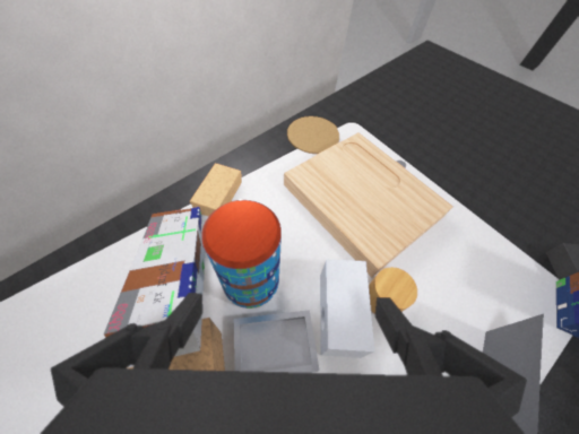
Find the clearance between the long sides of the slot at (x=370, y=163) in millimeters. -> 31 mm
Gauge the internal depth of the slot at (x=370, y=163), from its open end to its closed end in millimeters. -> 3 mm
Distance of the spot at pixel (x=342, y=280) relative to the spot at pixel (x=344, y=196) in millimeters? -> 129 mm
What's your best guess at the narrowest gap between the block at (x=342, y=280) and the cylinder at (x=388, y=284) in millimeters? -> 10 mm
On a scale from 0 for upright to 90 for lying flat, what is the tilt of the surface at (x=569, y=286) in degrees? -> 0°
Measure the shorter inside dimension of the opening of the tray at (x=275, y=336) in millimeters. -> 46 mm
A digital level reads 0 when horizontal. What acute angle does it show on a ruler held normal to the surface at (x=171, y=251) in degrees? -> 62°
